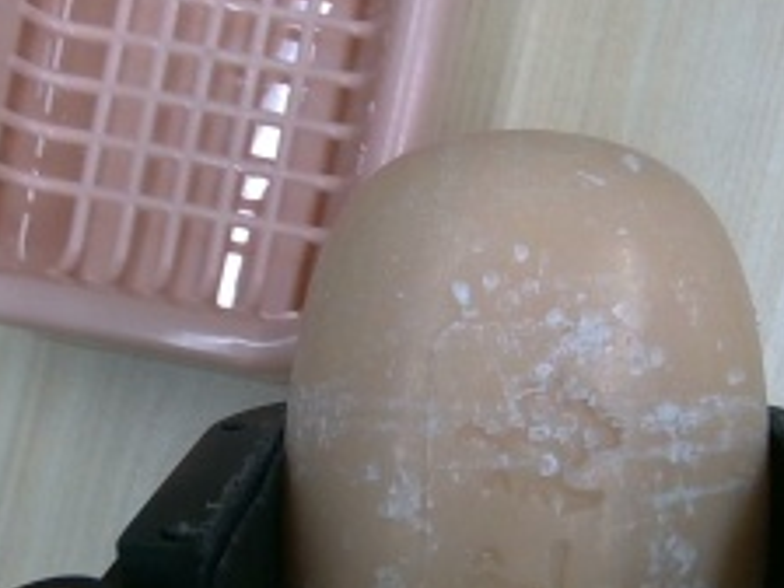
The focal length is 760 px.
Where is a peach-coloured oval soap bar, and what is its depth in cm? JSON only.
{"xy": [526, 407], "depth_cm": 7.4}
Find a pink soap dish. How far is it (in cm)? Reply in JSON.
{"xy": [145, 127], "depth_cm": 14.0}
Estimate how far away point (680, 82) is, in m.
0.155
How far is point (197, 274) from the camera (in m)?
0.140
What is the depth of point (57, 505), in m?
0.156
